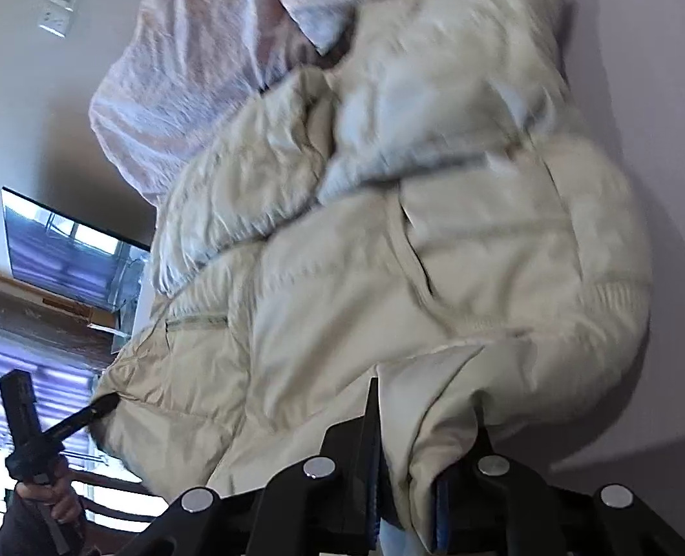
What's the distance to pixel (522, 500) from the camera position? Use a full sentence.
The range from the camera to pixel (522, 500) is 0.060 meters.
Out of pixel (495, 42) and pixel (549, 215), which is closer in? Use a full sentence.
Looking at pixel (495, 42) and pixel (549, 215), what sits nearer the lens is pixel (549, 215).
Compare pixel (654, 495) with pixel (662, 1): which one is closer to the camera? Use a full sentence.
Of pixel (654, 495) and pixel (662, 1), the camera is closer to pixel (654, 495).
